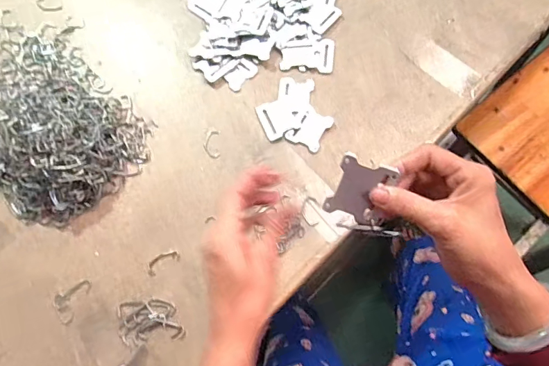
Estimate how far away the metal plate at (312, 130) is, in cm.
52.6
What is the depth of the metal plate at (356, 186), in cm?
31.7
